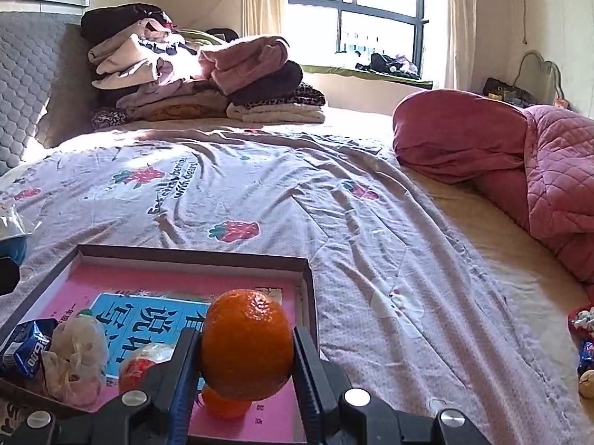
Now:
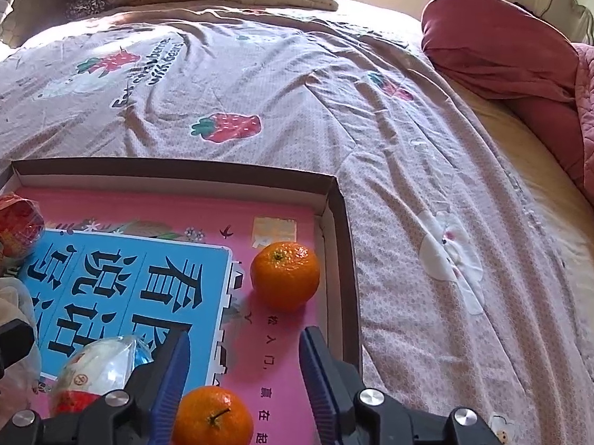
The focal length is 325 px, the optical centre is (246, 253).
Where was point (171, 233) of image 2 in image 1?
[199, 298]
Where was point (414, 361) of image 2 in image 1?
[364, 366]
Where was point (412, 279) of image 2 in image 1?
[364, 319]
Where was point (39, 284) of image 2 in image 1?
[106, 326]
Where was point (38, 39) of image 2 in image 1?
[71, 145]
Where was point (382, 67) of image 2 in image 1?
[355, 173]
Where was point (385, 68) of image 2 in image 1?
[358, 174]
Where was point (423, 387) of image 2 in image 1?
[371, 380]
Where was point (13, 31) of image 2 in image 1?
[47, 132]
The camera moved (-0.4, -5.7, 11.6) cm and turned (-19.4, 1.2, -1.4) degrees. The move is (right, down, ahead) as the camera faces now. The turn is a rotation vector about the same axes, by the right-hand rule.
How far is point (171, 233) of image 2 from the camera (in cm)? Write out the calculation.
Same point in image 1: (199, 298)
Lens distortion: small
Corrected for the turn = (199, 298) rotated by (19.4, -1.2, 1.4) degrees = (192, 185)
Parallax in y = 185 - 233 = -48 px
Pixels from centre = 185 - 253 = -68 px
Depth = (focal length * move down - pixels from centre * move ahead) / parallax = (325 * (-5.7) - (-68) * 11.6) / (-48) = (-1852.5 - (-788.8)) / (-48) = -1063.7 / (-48) = 22.2 cm
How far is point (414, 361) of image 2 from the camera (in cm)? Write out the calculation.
Same point in image 1: (364, 366)
Lens distortion: too large to triangulate
Estimated depth ≈ 17.3 cm
